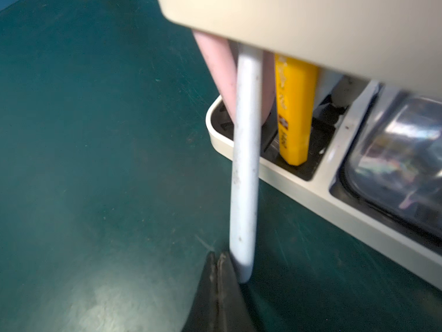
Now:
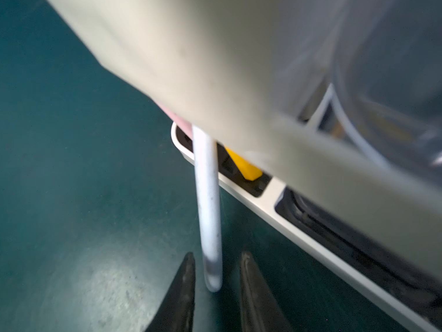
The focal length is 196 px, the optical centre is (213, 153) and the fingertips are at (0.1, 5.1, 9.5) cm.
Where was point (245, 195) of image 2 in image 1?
[293, 178]
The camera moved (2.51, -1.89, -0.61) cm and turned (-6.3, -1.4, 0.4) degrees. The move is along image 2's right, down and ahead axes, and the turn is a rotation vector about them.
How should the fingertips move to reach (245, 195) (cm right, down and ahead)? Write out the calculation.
In image 1: (293, 178)
Lens distortion: small
Without the rotation = (293, 178) rotated by (6.3, 1.4, -0.4) degrees = (298, 156)
Disparity in x = 298 - 245 = 53 px
Pixels from centre = 298 - 213 = 85 px
Depth = (focal length · move right - pixels from centre · move ahead) / disparity = (196 · 2.51 - 85 · (-0.61)) / 53 = (491.96 - (-51.85)) / 53 = 543.81 / 53 = 10.3 cm
Right of the camera ≈ 1.7 cm
Down from the camera ≈ 2.0 cm
Offset = (right, down, depth) - fingertips = (1.7, 2.0, 10.3) - (0.1, 5.1, 9.5) = (1.6, -3.1, 0.8) cm
Between the fingers? no
